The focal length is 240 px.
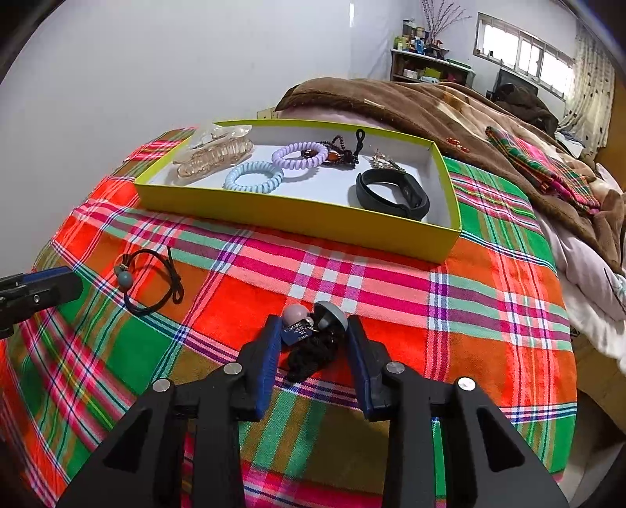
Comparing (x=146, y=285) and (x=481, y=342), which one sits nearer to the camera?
(x=481, y=342)

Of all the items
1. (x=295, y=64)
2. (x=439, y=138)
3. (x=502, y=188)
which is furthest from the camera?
(x=295, y=64)

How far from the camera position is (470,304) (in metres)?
0.129

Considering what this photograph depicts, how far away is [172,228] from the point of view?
0.176 m

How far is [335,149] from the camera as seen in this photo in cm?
22.5

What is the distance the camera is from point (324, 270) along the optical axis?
150 mm

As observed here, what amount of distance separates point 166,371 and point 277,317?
74 mm

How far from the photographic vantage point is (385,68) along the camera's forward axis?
1507 mm

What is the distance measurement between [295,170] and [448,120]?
46.3 cm

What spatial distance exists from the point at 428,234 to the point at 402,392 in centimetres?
10.0

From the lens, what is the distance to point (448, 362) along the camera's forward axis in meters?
0.108

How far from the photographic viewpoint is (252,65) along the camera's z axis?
2.624 feet

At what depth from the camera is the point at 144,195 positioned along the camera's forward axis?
0.183 meters

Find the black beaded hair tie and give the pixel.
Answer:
(311,344)

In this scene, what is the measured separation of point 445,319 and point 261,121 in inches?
10.98

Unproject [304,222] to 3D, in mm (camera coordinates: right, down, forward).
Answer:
(-5, -27, 157)

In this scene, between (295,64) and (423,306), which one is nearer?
(423,306)

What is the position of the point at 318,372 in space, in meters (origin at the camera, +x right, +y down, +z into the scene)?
(0.004, 0.055, 0.111)
